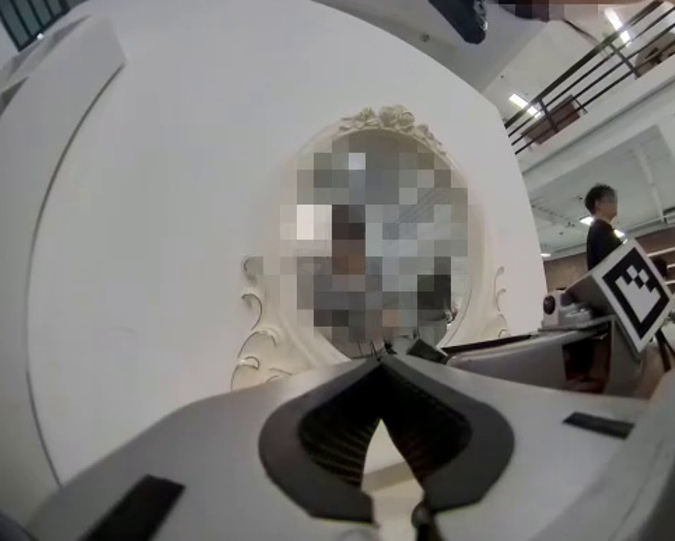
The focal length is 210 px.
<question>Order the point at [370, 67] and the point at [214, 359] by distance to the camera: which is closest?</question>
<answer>the point at [214, 359]</answer>
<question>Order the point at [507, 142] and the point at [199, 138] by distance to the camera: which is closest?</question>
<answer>the point at [199, 138]</answer>
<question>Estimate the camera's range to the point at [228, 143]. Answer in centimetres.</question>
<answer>~39.8 cm</answer>
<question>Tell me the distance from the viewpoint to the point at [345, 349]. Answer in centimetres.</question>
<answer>~38.8 cm</answer>
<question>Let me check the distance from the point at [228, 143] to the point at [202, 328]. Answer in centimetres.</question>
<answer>~37.7 cm</answer>
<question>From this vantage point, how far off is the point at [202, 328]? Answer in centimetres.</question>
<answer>~35.0 cm</answer>
